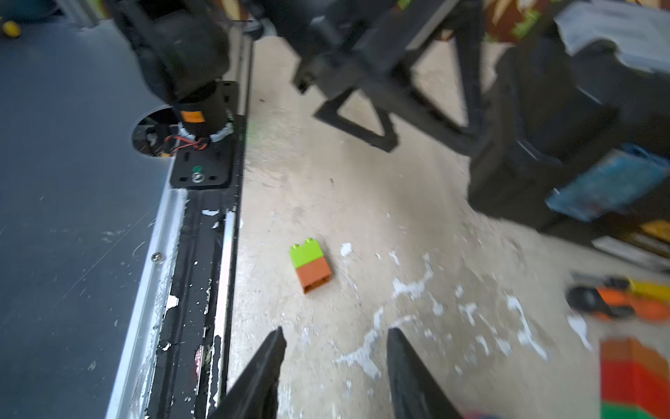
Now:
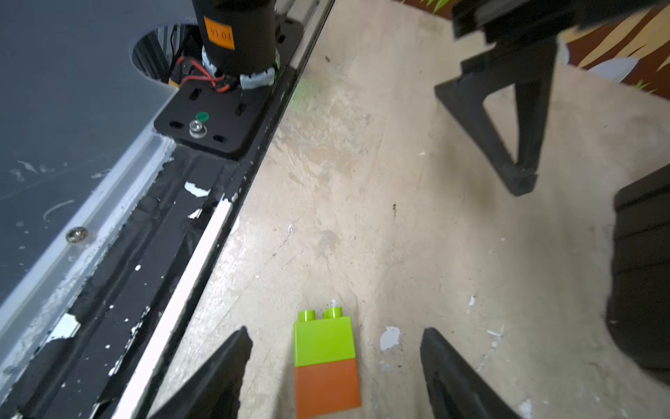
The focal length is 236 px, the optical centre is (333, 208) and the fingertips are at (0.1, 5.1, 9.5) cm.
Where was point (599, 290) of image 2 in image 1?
[462, 184]
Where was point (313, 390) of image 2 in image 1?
[308, 276]
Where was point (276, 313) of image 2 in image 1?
[280, 258]
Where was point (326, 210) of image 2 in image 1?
[291, 196]
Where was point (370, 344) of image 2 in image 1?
[335, 255]
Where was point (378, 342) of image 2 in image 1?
[339, 252]
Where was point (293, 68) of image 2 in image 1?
[241, 115]
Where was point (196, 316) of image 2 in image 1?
[237, 274]
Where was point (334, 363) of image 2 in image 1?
[315, 260]
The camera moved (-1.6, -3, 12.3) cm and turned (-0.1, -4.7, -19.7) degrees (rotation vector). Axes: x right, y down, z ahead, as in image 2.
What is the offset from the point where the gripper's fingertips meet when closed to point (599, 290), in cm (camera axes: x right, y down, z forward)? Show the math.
Same point in image 1: (462, 184)
Lens distortion: small
With the camera's turn undone = (462, 184) rotated by (0.1, 4.7, 19.7) degrees = (489, 233)
Shift in x = 489 - 599 = -110 px
Pixels from centre = 489 - 333 = 156 px
Depth = (focal length × move right - pixels from centre × move ahead) / shift = (236 × (-1.6) - 156 × 12.3) / (-110) = (-377.6 - 1918.8) / (-110) = -2296.4 / (-110) = 20.9 cm
Right of the camera ≈ 23.7 cm
Down from the camera ≈ 6.8 cm
From the fingertips = (right, down, depth) - fingertips = (23.7, 6.8, 20.9) - (0.1, 5.1, 9.5) = (23.6, 1.7, 11.4) cm
Would closing now pinch that exact spot? no
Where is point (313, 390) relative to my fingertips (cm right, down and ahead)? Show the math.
Same point in image 1: (308, 276)
Lens distortion: small
With the camera's turn undone = (308, 276) rotated by (0.1, 4.7, 19.7) degrees = (306, 266)
Shift in y = 266 - 390 = -124 px
Pixels from centre = 266 - 208 = 58 px
Depth = (focal length × move down - pixels from centre × move ahead) / shift = (236 × (-3) - 58 × 12.3) / (-124) = (-708 - 713.4) / (-124) = -1421.4 / (-124) = 11.5 cm
Right of the camera ≈ -1.0 cm
Down from the camera ≈ 8.3 cm
From the fingertips = (right, down, depth) - fingertips = (-1.0, 8.3, 11.5) - (0.1, 5.1, 9.5) = (-1.1, 3.2, 2.0) cm
Would closing now pinch that exact spot? no
